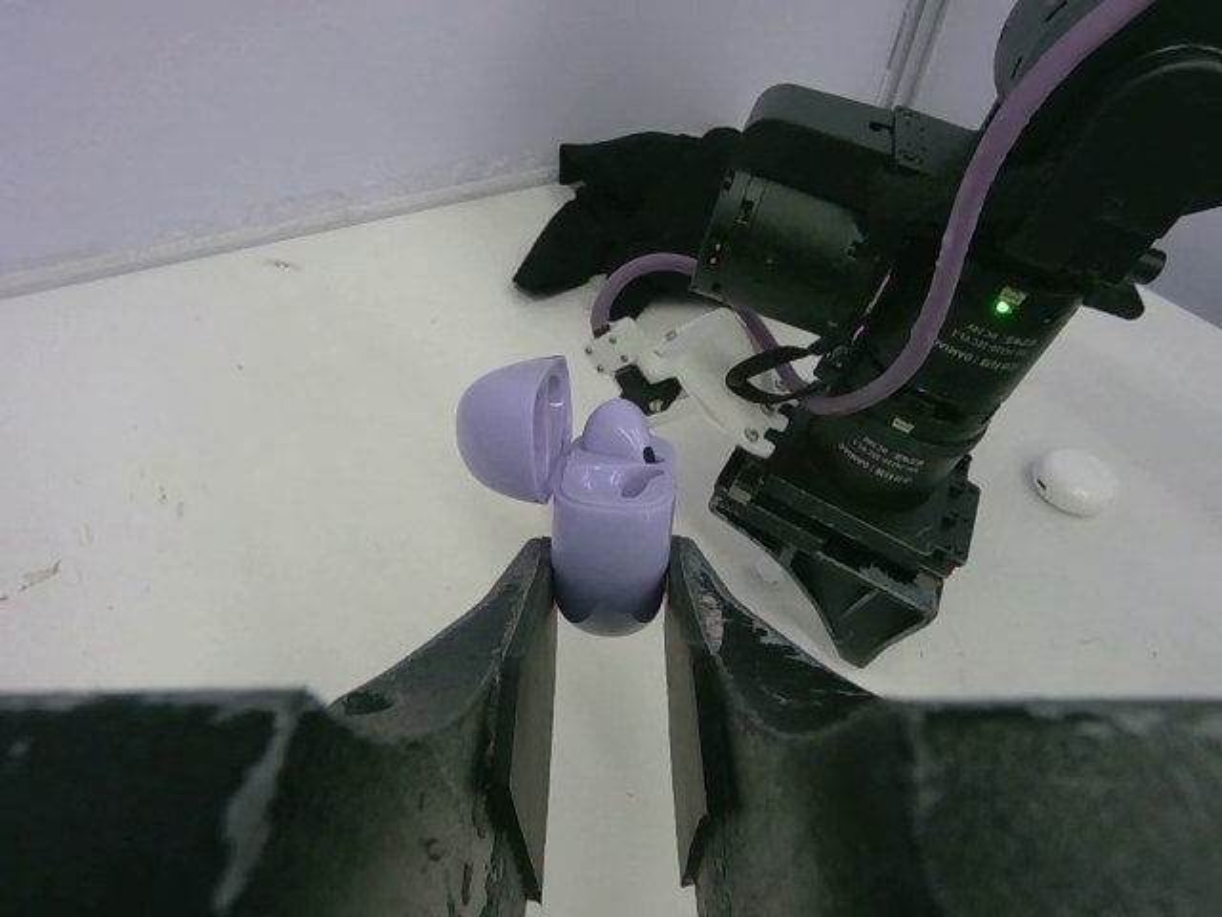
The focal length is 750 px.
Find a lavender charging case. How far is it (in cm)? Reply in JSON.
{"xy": [604, 478], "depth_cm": 12.1}
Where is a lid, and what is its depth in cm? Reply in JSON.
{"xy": [516, 415], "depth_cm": 11.9}
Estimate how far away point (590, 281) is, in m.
0.588
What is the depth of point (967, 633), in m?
0.387
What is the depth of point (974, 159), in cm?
19.3
